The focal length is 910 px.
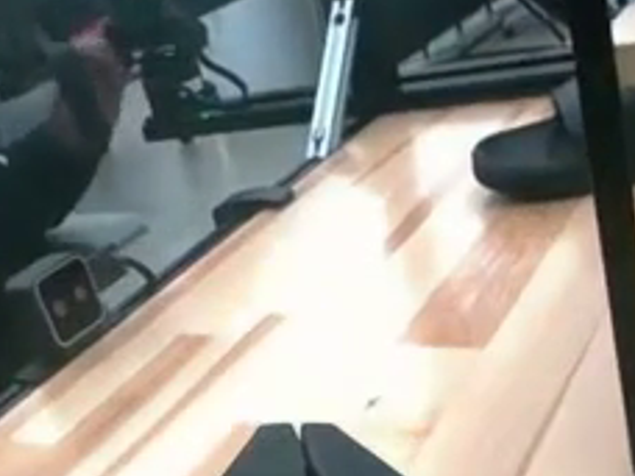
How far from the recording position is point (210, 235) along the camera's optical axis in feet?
2.130

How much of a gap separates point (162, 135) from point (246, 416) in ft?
2.006

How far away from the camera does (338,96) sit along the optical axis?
783 mm

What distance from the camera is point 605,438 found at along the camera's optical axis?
33.4 cm

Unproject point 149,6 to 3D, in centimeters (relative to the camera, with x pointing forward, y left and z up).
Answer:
(90.2, 16.9, 22.8)

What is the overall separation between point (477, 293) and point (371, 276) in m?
0.070

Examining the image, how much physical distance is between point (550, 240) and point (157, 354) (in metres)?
0.220

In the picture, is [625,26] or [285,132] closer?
[625,26]

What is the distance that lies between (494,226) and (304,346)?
6.00 inches

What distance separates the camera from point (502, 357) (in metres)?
0.402

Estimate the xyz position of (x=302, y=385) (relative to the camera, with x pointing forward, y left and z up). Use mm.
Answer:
(417, 8, -68)

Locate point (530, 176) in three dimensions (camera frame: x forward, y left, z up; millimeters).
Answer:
(561, -124, 35)

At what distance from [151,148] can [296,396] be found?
60.0cm

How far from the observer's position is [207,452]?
38.2 centimetres

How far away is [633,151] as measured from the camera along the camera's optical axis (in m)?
0.553

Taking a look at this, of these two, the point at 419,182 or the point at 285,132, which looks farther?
the point at 285,132

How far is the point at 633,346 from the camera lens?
268mm

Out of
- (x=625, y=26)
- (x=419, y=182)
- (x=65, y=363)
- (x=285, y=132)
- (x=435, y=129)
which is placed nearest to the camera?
(x=625, y=26)

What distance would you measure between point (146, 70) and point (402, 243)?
0.487 m

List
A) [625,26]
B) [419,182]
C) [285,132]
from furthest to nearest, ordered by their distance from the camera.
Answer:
[285,132], [419,182], [625,26]

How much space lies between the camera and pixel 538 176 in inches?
21.97

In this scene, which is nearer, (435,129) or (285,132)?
(435,129)

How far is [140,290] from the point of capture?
566 mm
